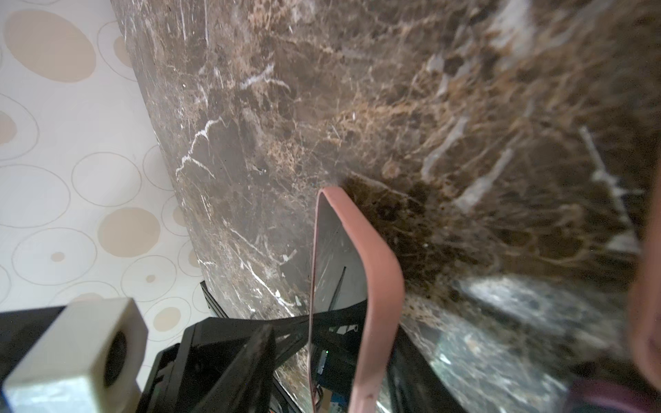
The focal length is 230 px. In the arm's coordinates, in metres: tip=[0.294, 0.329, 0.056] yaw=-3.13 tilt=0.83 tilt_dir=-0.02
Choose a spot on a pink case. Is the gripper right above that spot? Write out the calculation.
Pink case: pixel (375, 345)
Going straight down, the gripper lands at: (386, 284)
Offset right in the image ≈ 0.022 m (measured parallel to the ground, though from here the point appears left of the landing spot)
Offset up in the image ≈ 0.018 m (measured parallel to the ground, though from here the point appears below the landing spot)
Image right, in the arm's axes = (cos(yaw), sin(yaw)) = (cos(-3.13), sin(-3.13)) = (-1.000, -0.012)
Image up, in the arm's axes = (-sin(yaw), cos(yaw)) = (0.012, -1.000)
Move = offset right × image right + offset up × image up = 0.022 × (-1.000, -0.012) + 0.018 × (0.012, -1.000) = (-0.022, -0.018) m
Target = tip + move = (0.294, 0.329) + (-0.022, -0.018) = (0.272, 0.311) m
Length of the move = √((-0.022)² + (-0.018)²) = 0.028 m
Lined up (within 0.02 m)? 0.028 ≥ 0.02, so no
